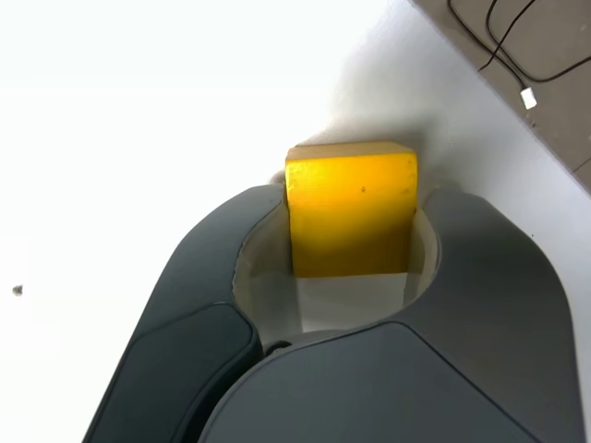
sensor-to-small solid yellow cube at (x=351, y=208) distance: 110 millimeters.
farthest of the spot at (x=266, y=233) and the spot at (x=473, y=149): The spot at (x=473, y=149).
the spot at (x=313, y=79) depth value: 140 millimeters.
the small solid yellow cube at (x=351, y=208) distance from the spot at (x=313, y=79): 60 millimeters.
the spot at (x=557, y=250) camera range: 150 millimeters.
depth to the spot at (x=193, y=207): 160 millimeters.
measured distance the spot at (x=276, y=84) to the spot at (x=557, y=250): 135 millimeters.
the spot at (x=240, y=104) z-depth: 146 millimeters.
